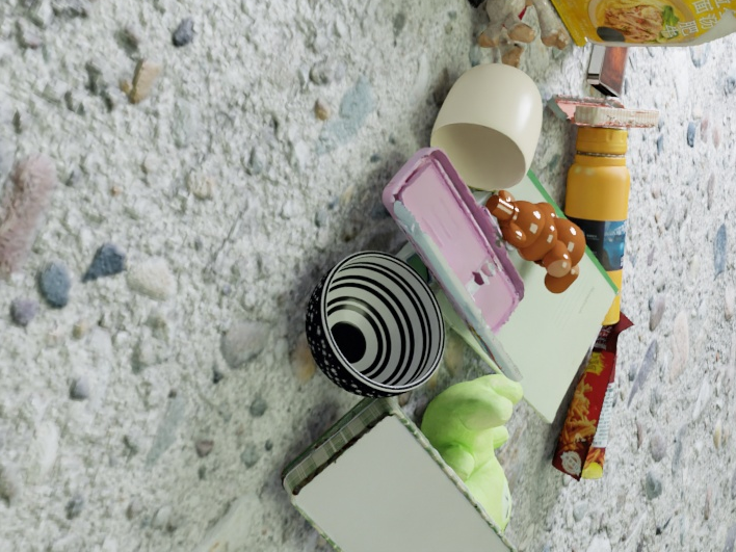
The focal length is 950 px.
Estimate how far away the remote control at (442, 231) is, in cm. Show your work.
Edges: (408, 188), (473, 278)
Real size parallel to the image plane ≈ 10.8 cm
Size in pixels = √((473 - 408)² + (278 - 188)²) = 111 px
Depth = focal length × real size / size in pixels = 950 × 10.8 / 111 = 92.4 cm
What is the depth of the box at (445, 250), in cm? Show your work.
Edges: (388, 182), (522, 379)
Real size parallel to the image plane ≈ 21.5 cm
Size in pixels = √((522 - 388)² + (379 - 182)²) = 238 px
Depth = focal length × real size / size in pixels = 950 × 21.5 / 238 = 85.8 cm
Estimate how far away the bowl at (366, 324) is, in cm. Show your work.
Edges: (374, 251), (374, 397)
Real size parallel to the image plane ≈ 12.2 cm
Size in pixels = 397 - 251 = 146 px
Depth = focal length × real size / size in pixels = 950 × 12.2 / 146 = 79.4 cm
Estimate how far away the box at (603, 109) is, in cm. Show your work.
Edges: (547, 105), (658, 112)
Real size parallel to the image plane ≈ 13.3 cm
Size in pixels = √((658 - 547)² + (112 - 105)²) = 111 px
Depth = focal length × real size / size in pixels = 950 × 13.3 / 111 = 113.8 cm
